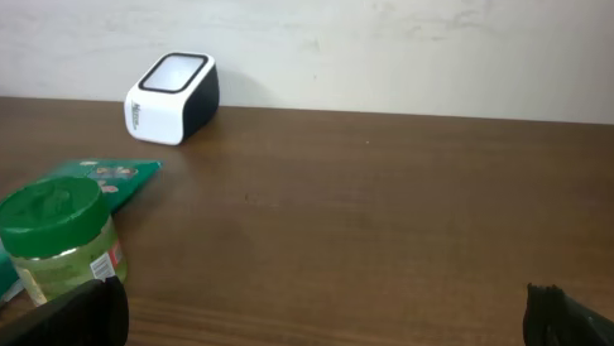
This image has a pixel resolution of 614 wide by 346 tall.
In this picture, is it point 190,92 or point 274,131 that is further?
point 274,131

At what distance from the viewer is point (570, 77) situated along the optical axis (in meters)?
0.555

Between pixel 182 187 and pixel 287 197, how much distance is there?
0.118 metres

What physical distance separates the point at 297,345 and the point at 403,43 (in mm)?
434

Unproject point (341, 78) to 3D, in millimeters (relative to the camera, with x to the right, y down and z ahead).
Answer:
(52, -141, 605)

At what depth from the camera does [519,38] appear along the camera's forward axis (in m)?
0.539

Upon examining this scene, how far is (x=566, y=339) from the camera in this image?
0.079 m

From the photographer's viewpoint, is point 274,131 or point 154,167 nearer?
point 154,167

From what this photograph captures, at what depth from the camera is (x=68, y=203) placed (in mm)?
283

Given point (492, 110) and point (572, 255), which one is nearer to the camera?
point (572, 255)

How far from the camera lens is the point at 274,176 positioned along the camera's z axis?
0.470 m

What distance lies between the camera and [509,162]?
1.604 feet

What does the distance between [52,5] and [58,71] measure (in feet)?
0.344

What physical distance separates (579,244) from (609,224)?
0.179 ft

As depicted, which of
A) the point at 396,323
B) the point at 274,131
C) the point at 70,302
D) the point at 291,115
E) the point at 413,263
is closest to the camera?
the point at 70,302

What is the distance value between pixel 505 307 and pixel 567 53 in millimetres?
408

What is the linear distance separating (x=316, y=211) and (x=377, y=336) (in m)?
0.151

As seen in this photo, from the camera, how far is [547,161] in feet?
1.610

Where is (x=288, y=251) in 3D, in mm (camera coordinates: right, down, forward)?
(-16, 68, 361)

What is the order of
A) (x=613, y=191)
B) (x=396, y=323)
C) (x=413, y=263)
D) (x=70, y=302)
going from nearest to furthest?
1. (x=70, y=302)
2. (x=396, y=323)
3. (x=413, y=263)
4. (x=613, y=191)

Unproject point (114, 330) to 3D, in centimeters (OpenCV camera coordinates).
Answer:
(-4.5, 3.7, 9.8)

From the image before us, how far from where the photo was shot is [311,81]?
613 mm

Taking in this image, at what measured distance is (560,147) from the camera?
522 millimetres
